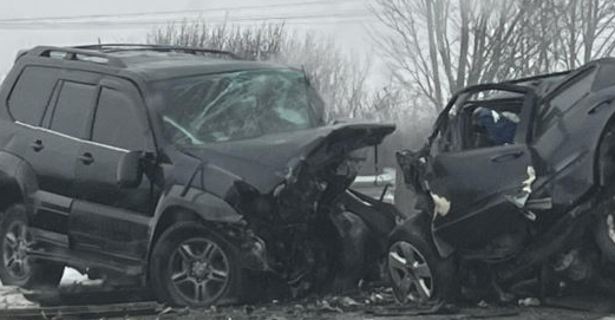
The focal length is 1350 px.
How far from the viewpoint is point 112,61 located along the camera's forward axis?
1181 cm

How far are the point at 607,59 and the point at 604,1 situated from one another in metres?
24.1

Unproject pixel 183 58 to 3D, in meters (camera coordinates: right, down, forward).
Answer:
(-1.12, -0.92, 12.19)

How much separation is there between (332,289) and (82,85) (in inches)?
113

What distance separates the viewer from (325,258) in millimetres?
11070

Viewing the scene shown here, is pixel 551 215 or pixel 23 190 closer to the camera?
pixel 551 215

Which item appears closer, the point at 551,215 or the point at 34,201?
the point at 551,215

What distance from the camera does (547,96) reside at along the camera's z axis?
10.3m

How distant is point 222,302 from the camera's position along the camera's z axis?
34.2 feet

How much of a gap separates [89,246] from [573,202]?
164 inches

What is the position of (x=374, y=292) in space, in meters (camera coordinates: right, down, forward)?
(0.56, 1.09, 11.19)

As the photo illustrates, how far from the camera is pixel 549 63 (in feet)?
99.4

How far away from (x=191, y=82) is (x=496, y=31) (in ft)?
33.7

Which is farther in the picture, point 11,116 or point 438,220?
point 11,116

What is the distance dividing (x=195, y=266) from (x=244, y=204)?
71cm

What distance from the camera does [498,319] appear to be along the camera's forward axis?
9.49m

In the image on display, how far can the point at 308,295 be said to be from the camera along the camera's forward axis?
1100 centimetres

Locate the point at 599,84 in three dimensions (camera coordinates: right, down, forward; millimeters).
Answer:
(2143, -556, 9928)

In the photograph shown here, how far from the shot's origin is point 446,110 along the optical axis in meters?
10.7

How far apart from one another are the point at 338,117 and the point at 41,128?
2667 mm

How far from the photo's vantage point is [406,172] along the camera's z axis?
1051 cm
